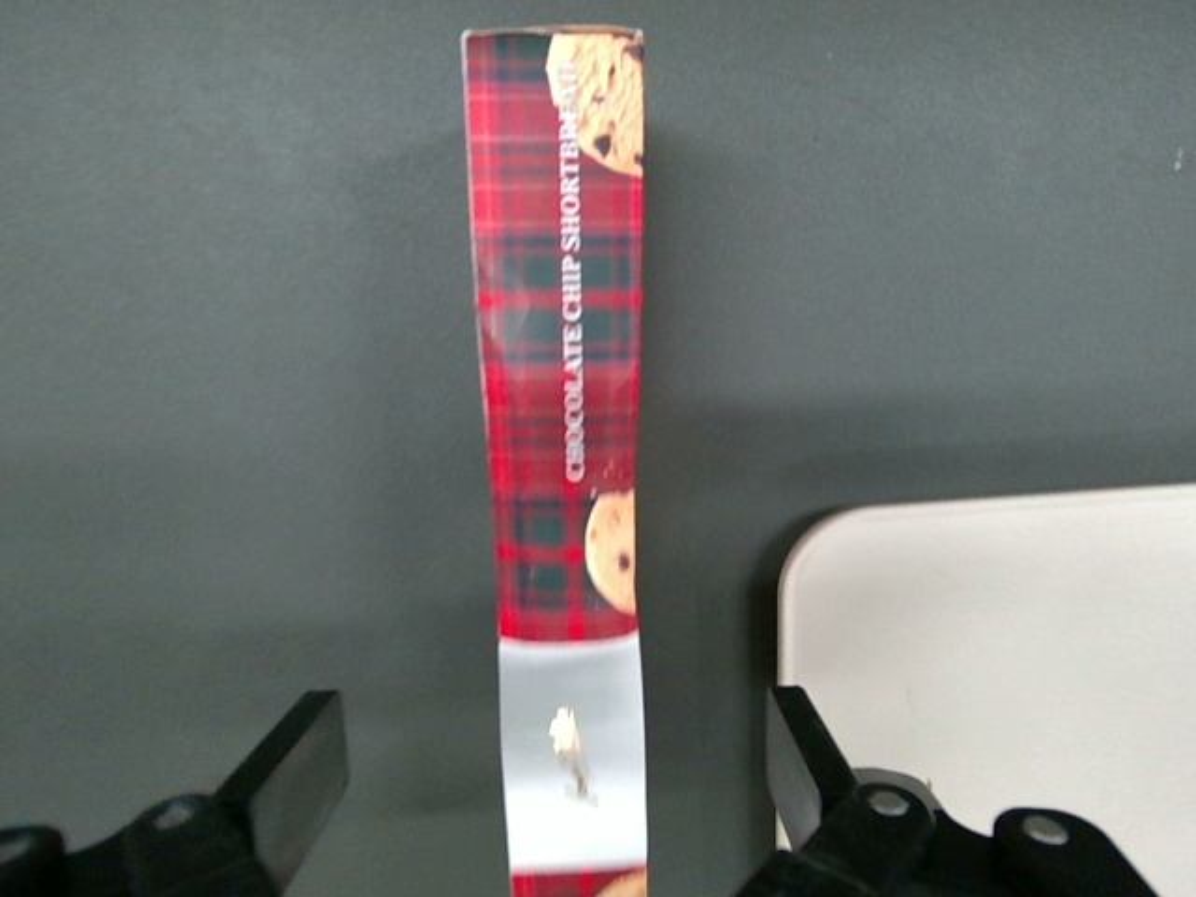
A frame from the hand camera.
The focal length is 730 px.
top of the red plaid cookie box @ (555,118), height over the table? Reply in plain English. Its top is 8.8 centimeters up.
